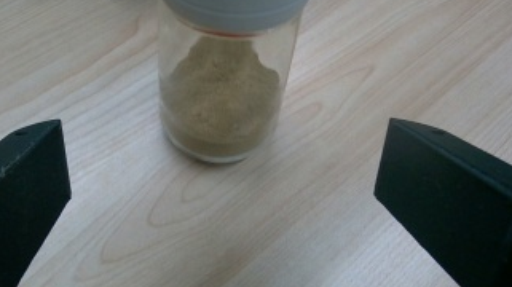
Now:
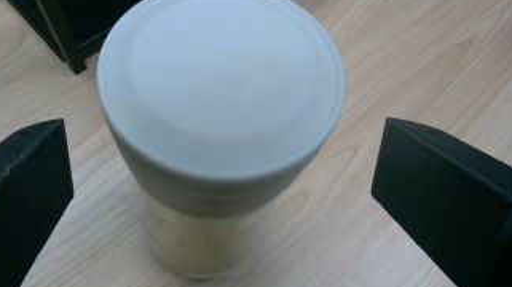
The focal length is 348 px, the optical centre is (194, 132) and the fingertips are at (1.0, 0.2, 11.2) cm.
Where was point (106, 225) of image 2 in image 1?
[128, 121]
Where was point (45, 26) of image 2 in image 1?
out of view
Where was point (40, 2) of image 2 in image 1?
out of view
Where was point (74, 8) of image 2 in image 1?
out of view
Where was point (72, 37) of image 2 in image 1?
out of view
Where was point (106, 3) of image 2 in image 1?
out of view
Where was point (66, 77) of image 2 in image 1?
out of view
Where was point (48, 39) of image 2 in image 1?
out of view
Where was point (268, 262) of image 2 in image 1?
[279, 159]
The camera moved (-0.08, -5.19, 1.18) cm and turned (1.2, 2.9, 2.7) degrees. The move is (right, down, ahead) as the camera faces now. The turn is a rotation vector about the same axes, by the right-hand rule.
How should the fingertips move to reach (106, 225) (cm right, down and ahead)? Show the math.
Same point in image 1: (128, 121)
Lens distortion: small
Corrected for the turn = (128, 121) rotated by (-1.2, -2.9, -2.7) degrees = (109, 132)
Disparity in y = 132 - 225 = -93 px
Pixels from centre = 132 - 132 = 0 px
Depth = (focal length * move down - pixels from centre * move ahead) / disparity = (348 * (-5.19) - 0 * 1.18) / (-93) = (-1806.12 - 0) / (-93) = -1806.12 / (-93) = 19.4 cm
Right of the camera = (x - centre x) * depth / focal length = (106 - 194) * 19.4 / 348 = -4.9 cm
Down from the camera = (y - centre y) * depth / focal length = (225 - 132) * 19.4 / 348 = 5.2 cm
From the fingertips = (right, down, depth) - fingertips = (-4.9, 5.2, 19.4) - (1.0, 0.2, 11.2) = (-5.9, 5.0, 8.2) cm
Between the fingers? no
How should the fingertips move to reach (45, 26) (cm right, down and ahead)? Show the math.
Same point in image 1: out of view, so can't triangulate
Depth by eye ~ 25.4 cm
Right of the camera = (x - centre x) * depth / focal length = (45 - 194) * 25.4 / 348 = -10.9 cm
Down from the camera = (y - centre y) * depth / focal length = (26 - 132) * 25.4 / 348 = -7.7 cm
From the fingertips = (right, down, depth) - fingertips = (-10.9, -7.7, 25.4) - (1.0, 0.2, 11.2) = (-11.9, -7.9, 14.2) cm
Between the fingers? no
